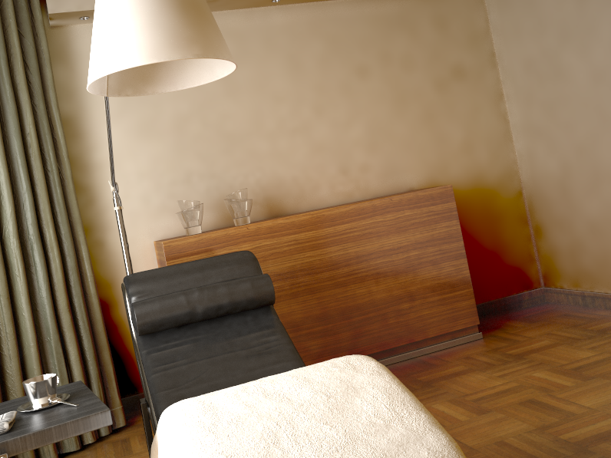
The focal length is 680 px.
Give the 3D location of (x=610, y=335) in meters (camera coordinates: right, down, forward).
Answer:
(1.55, 0.54, 3.53)

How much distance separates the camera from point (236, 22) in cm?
397

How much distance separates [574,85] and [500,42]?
721mm

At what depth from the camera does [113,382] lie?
3.48 meters

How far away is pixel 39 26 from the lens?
3412 millimetres

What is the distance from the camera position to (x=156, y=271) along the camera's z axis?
287cm

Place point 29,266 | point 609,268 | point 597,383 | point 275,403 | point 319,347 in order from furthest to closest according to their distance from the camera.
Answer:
point 609,268 → point 319,347 → point 29,266 → point 597,383 → point 275,403

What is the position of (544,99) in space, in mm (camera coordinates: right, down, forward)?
(1485, -806, 4188)

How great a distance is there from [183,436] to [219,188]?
2.40 metres

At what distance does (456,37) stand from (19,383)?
10.8 feet

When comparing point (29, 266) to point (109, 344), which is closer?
point (29, 266)

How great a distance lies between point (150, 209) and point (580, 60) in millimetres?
2587

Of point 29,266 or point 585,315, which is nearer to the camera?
point 29,266

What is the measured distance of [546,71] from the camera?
4.12m

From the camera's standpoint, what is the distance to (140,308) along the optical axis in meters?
2.62

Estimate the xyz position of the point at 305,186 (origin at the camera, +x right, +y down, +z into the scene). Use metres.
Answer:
(0.00, -0.26, 4.09)

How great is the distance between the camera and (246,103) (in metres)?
3.98

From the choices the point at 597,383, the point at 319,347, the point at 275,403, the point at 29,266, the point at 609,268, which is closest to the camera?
the point at 275,403

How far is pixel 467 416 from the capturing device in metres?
2.79

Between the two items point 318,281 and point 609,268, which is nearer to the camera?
point 318,281

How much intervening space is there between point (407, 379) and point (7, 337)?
1901 millimetres

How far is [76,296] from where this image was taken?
3.37m

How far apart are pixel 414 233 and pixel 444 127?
37.0 inches
